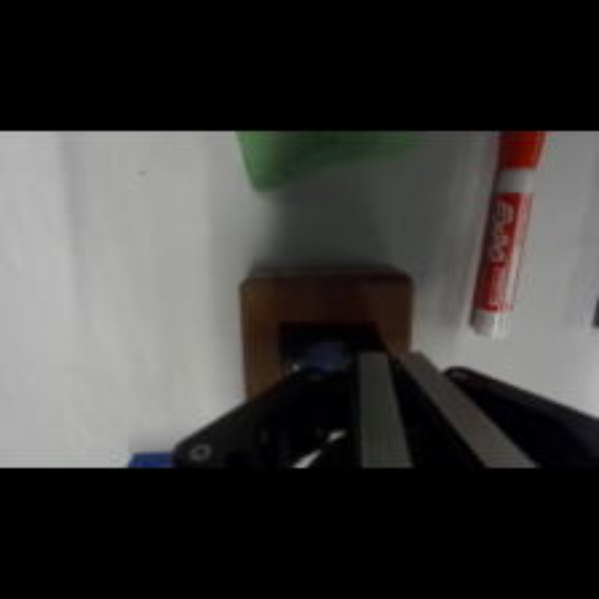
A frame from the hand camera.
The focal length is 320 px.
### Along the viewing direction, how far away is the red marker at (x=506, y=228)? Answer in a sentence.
In camera coordinates, the red marker at (x=506, y=228) has a depth of 0.187 metres.

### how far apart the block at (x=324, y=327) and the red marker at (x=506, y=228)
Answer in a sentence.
From the block at (x=324, y=327) to the red marker at (x=506, y=228) it is 0.122 metres.

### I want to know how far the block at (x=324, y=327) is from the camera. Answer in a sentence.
The depth of the block at (x=324, y=327) is 0.169 metres.

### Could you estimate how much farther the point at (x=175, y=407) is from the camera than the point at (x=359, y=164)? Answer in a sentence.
The front-to-back separation from the point at (x=359, y=164) back to the point at (x=175, y=407) is 0.034 metres.

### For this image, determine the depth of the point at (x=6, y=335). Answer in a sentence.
Looking through the camera, the point at (x=6, y=335) is about 0.209 metres away.

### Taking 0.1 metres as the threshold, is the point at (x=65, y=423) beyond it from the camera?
yes

